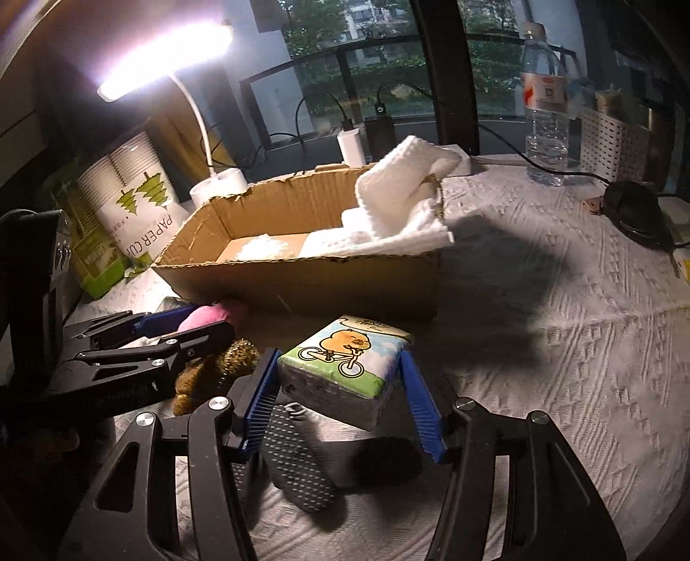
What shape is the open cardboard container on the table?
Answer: Rectangular
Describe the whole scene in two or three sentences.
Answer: A black gripper with blue finger pads holds a small cartoon-printed pack above a table with a pale textured cloth. Behind it is an open cardboard box with white cloth in it, and a second gripper reaches in from the left. A lit lamp, a bag of paper cups and a clear water bottle stand near a window at the back.
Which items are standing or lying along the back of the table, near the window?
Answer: Lamp, paper cups, chargers, water bottle, white basket
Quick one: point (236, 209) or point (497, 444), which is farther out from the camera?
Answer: Point (236, 209)
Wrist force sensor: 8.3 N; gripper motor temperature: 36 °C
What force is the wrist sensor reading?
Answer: 8.3 N
